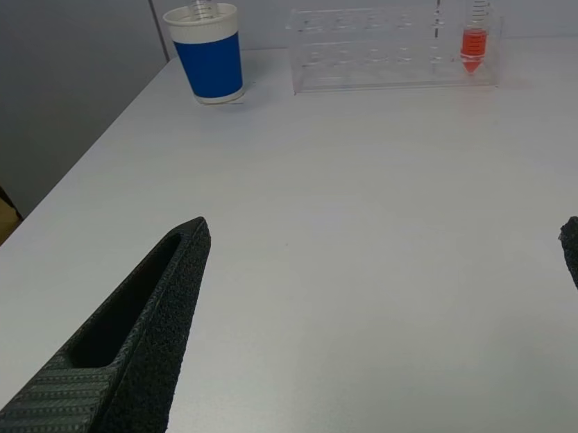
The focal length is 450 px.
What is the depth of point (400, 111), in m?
0.485
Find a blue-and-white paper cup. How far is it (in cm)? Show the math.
Location: (206, 38)
Edge pixels: (180, 57), (239, 51)
Apparent size = √((239 - 180)² + (57 - 51)²) = 59 px
Actual size ≈ 6.6 cm
Distance from the camera = focal length × actual size / apparent size = 450 × 6.6 / 59 = 50.3 cm
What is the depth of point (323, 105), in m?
0.509
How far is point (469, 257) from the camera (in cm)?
30.8
